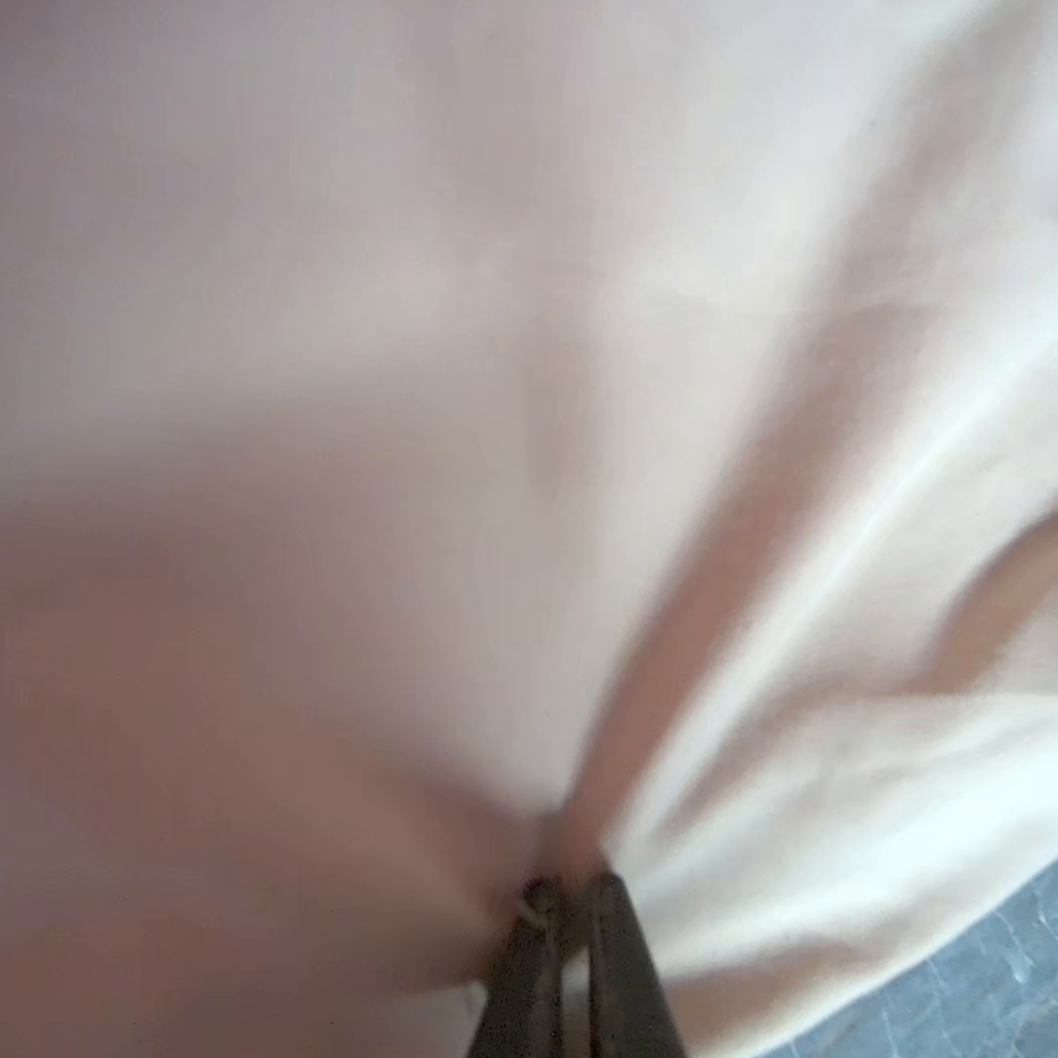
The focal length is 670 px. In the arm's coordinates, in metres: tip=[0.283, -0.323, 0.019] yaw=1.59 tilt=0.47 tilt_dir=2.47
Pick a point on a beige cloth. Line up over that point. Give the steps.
Beige cloth: at (104, 590)
Going straight down, the gripper lands at: (550, 878)
Gap right in the picture ~ -0.056 m
Gap up in the picture ~ 0.046 m
Picture right, in the arm's axes = (cos(yaw), sin(yaw)) = (cos(1.59), sin(1.59)) = (-0.019, 1.000)
Picture up, in the arm's axes = (-sin(yaw), cos(yaw)) = (-1.000, -0.019)
Move = gap right * picture right + gap up * picture up = -0.056 * (-0.019, 1.000) + 0.046 * (-1.000, -0.019) = (-0.045, -0.057) m
New position = tip + move = (0.283, -0.323) + (-0.045, -0.057) = (0.238, -0.380) m
Length of the move = sqrt((-0.045)**2 + (-0.057)**2) = 0.073 m
Lined up to begin with (within 0.02 m)? 0.073 >= 0.02, so no
